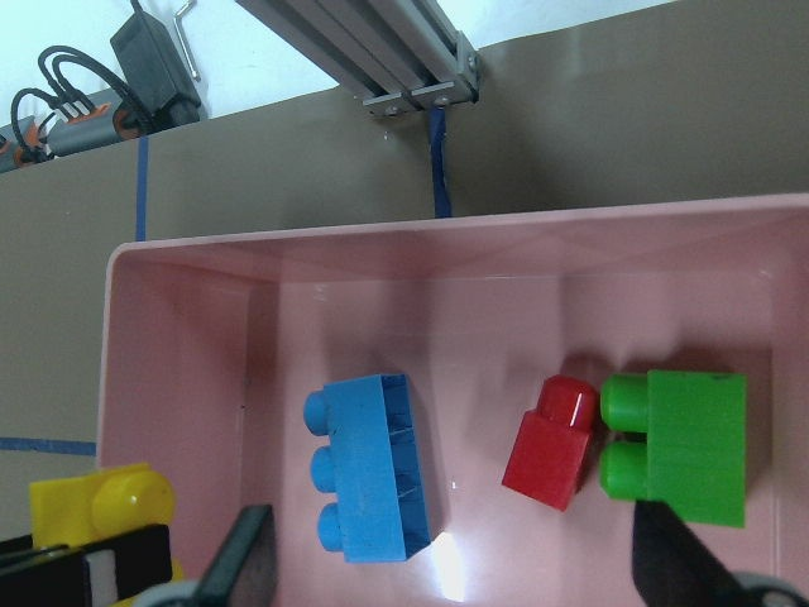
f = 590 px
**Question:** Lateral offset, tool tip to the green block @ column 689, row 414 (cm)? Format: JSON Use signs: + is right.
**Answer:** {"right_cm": 10.7}

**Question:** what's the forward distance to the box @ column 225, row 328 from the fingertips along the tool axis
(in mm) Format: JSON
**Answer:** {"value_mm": 211}

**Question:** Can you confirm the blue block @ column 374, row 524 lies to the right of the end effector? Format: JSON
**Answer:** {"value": false}

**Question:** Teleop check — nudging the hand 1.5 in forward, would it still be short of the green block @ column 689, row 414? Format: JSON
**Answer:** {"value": true}

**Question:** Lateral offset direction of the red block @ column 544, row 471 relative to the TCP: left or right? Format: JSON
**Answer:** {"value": "right"}

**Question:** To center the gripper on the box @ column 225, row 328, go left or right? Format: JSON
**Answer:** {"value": "left"}

